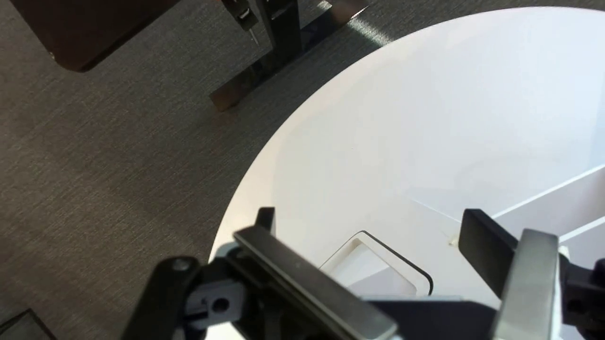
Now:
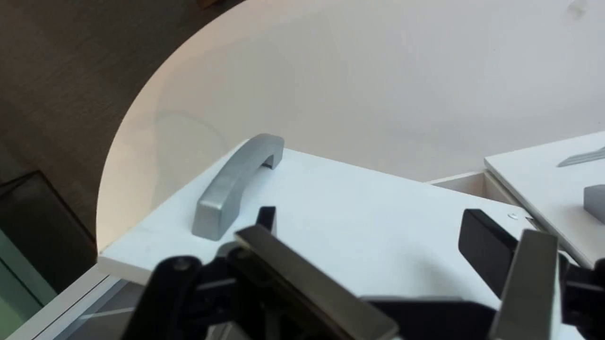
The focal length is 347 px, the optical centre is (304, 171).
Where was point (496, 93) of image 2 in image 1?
[582, 104]
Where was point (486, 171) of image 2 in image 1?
out of view
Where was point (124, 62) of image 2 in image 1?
[137, 173]
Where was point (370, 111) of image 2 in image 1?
[480, 137]
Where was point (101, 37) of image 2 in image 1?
[113, 152]
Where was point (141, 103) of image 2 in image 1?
[257, 168]
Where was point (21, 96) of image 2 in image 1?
[17, 226]
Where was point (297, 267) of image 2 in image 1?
on the gripper
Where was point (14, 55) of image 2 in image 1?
[14, 185]
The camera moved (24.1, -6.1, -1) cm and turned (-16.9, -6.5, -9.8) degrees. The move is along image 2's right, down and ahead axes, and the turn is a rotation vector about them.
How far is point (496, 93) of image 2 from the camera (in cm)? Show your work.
Match in image 1: (582, 104)
Lens distortion: small
Without the rotation = (582, 104) rotated by (16.9, 6.5, 9.8) degrees = (704, 39)
Shift in x = 704 − 496 = 208 px
Pixels from centre = 704 − 304 = 400 px
Depth = (focal length × move right − pixels from centre × move ahead) / shift = (347 × 24.1 − 400 × (-1)) / 208 = (8362.7 − (-400)) / 208 = 8762.7 / 208 = 42.1 cm
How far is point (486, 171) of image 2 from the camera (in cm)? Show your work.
Match in image 1: out of view, so can't triangulate
Estimated depth ≈ 37.7 cm
